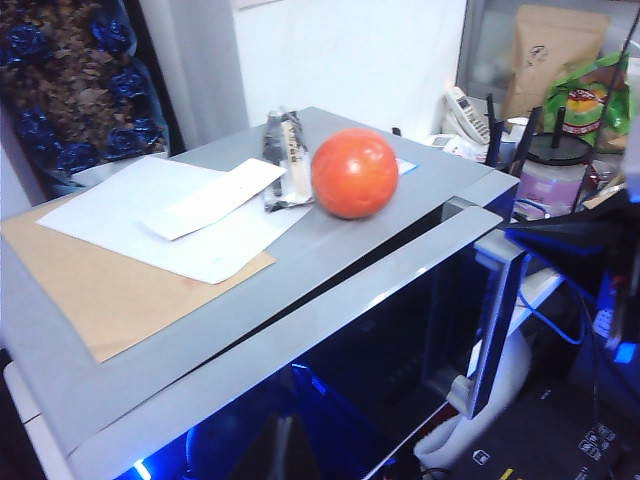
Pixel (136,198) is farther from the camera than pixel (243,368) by 16.2 centimetres.
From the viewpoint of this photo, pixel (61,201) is 44.4 centimetres away.
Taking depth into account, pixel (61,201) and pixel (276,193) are 21.0 centimetres apart.
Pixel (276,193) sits 43.3 centimetres from the camera.
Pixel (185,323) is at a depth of 31.1 centimetres.
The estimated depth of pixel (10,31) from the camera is 54.2 centimetres.
